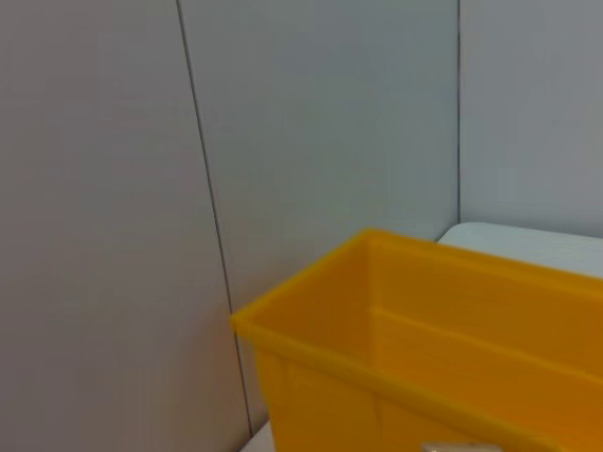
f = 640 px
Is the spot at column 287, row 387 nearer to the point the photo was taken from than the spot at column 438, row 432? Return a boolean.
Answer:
False
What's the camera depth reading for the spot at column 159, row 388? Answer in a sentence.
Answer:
Its depth is about 37.3 centimetres.
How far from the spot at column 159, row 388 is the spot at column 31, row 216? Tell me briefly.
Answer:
~13.5 centimetres
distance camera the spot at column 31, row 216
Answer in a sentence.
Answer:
I'd say 28.9 centimetres.
